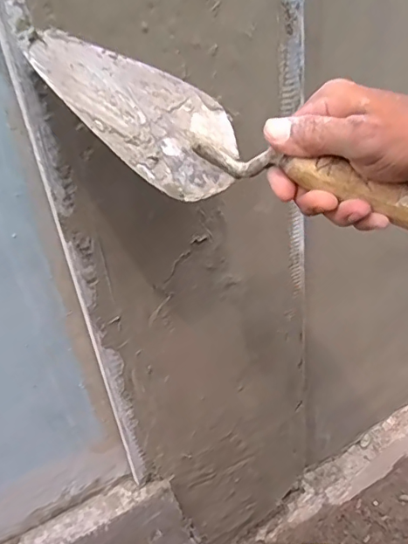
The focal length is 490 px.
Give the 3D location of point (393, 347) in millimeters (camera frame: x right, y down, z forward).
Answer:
(310, 124, 786)

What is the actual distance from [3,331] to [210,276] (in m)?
0.198

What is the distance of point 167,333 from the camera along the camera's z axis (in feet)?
1.654

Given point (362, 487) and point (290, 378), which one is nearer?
point (290, 378)

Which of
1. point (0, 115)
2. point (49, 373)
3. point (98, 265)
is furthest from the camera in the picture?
point (49, 373)

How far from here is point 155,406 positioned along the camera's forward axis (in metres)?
0.543

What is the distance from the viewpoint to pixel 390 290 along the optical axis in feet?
2.297

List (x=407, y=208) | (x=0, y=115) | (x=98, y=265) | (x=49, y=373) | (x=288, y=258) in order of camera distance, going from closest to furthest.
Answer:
(x=407, y=208), (x=0, y=115), (x=98, y=265), (x=49, y=373), (x=288, y=258)

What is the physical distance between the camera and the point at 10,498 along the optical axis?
53.0cm

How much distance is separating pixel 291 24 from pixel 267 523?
694mm

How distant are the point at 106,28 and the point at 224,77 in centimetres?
10.2

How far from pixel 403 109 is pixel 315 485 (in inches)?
26.99

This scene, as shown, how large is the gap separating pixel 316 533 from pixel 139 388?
0.513 m

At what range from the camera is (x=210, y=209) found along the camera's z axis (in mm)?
467

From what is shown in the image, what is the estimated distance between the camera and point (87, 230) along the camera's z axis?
1.377 feet

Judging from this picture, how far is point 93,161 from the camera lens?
1.309 ft

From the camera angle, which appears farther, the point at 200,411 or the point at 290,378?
the point at 290,378

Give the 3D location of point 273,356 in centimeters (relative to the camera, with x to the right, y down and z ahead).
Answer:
(8.6, 10.6, 60.2)

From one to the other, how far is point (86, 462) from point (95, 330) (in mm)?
193

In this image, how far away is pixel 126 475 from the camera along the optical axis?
1.958ft

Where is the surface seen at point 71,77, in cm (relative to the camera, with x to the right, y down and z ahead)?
(-8.5, -12.5, 33.6)

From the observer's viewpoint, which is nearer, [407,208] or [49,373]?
[407,208]

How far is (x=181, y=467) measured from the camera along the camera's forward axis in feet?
1.988
